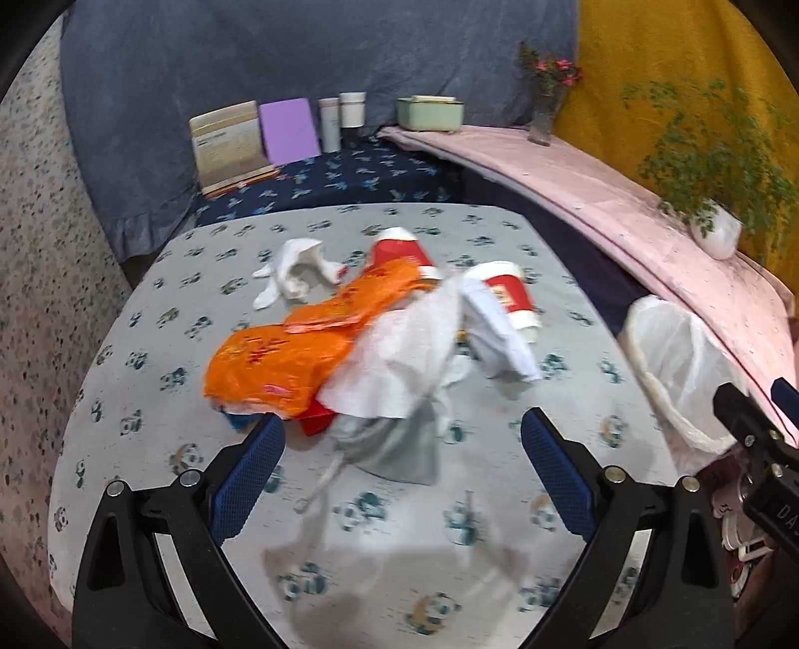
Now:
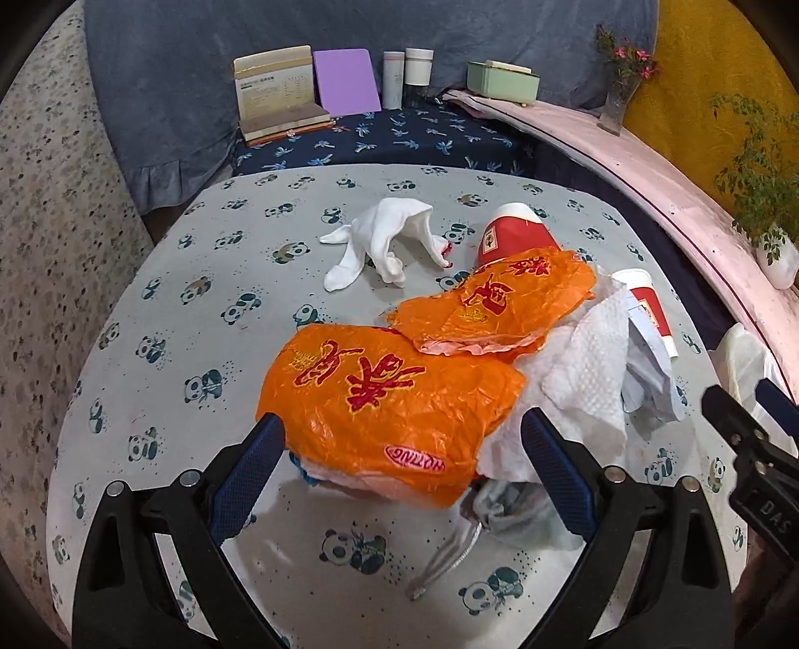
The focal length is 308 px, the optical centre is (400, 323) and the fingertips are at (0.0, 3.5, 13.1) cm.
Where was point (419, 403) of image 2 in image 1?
[280, 358]
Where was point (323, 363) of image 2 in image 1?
[239, 348]
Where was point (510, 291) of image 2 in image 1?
[359, 291]
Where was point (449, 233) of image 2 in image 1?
[348, 259]
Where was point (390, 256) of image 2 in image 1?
[290, 280]
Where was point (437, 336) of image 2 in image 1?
[299, 322]
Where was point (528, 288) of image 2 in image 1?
[370, 287]
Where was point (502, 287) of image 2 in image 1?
[355, 290]
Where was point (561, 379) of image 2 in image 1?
[388, 344]
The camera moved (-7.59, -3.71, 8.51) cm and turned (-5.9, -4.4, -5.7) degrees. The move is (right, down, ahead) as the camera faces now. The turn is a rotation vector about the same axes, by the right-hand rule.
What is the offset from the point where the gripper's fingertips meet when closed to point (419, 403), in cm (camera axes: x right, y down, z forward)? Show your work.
Same point in image 1: (280, 358)
Lens distortion: too large to triangulate
Depth by eye ≈ 12.2 cm
Right of the camera = (x - centre x) · depth / focal length = (419 - 400) · 12.2 / 308 = 0.8 cm
Down from the camera = (y - centre y) · depth / focal length = (403 - 323) · 12.2 / 308 = 3.2 cm
Offset = (right, down, depth) - fingertips = (0.8, 3.2, 12.2) - (0.0, 3.5, 13.1) = (0.8, -0.3, -0.9) cm
If I closed now, would that point be between the fingertips? yes
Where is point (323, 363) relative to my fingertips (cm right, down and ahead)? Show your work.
Same point in image 1: (239, 348)
Lens distortion: significant, but it mostly cancels in the depth
With the camera's turn undone = (239, 348) rotated by (5.9, 4.4, 5.7) degrees = (268, 302)
Shift in y = 302 - 363 = -61 px
Pixels from centre = 302 - 323 = -21 px
Depth = (focal length · move down - pixels from centre · move ahead) / shift = (308 · (-3.71) - (-21) · 8.51) / (-61) = (-1142.68 - (-178.71)) / (-61) = -963.97 / (-61) = 15.8 cm
Right of the camera ≈ -4.1 cm
Down from the camera ≈ 2.1 cm
Offset = (right, down, depth) - fingertips = (-4.1, 2.1, 15.8) - (0.0, 3.5, 13.1) = (-4.1, -1.4, 2.7) cm
If I closed now, would that point be between the fingertips? no
